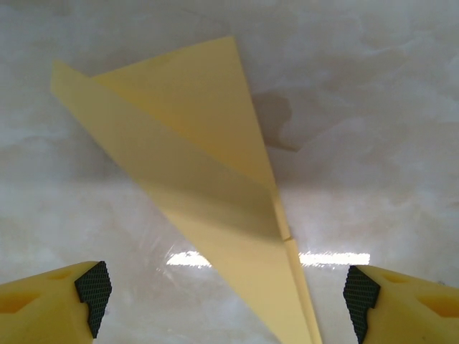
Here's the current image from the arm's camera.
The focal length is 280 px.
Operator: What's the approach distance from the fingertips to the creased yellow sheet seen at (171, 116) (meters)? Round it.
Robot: 0.06
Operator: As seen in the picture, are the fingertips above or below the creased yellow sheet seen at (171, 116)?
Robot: below
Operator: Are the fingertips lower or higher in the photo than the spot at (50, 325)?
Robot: higher
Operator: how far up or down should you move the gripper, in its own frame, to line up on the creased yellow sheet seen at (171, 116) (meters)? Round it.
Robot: up: 0.04
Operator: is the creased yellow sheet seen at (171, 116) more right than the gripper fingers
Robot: no
